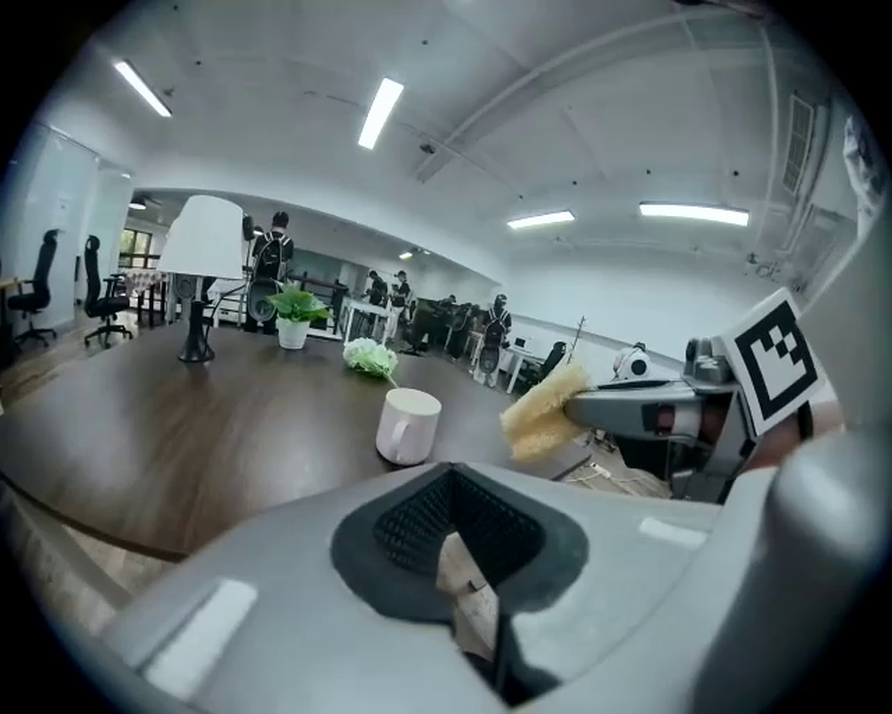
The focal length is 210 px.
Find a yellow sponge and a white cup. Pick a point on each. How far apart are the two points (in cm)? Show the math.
Yellow sponge: at (537, 427), depth ≈ 18.2 cm
White cup: at (410, 414), depth ≈ 26.2 cm
Gap across the image ≈ 13.1 cm
Depth gap = 26.2 − 18.2 = 8.0 cm
Total distance = √(gap across the image² + depth gap²) = √(13.1² + 8.0²) = 15.3 cm
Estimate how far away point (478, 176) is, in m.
2.823
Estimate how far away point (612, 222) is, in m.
2.537
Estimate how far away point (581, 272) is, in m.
3.416
